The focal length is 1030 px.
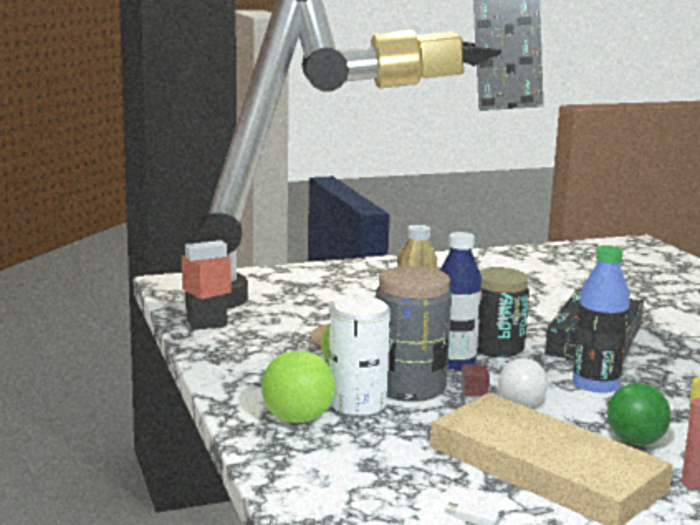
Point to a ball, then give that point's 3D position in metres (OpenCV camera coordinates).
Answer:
(639,414), at (0.302, 0.158, 1.083)

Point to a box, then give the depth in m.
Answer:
[517,43], 1.428 m

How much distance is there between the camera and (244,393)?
121.4cm

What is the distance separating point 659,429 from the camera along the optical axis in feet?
3.569

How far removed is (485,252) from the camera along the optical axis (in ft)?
5.830

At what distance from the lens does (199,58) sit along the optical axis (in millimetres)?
2223

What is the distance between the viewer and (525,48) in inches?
56.27

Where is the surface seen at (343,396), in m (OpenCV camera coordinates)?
(-0.007, 0.149, 1.157)

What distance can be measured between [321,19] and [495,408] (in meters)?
0.586

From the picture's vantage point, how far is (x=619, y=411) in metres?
1.095

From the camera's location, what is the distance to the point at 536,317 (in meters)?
1.484

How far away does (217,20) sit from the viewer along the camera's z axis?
2211 millimetres

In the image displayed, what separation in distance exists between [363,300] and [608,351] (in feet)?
0.994

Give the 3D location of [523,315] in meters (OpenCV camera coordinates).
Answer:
(0.223, 0.067, 1.326)

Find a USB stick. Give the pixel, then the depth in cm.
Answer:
(472, 514), 96.0 cm
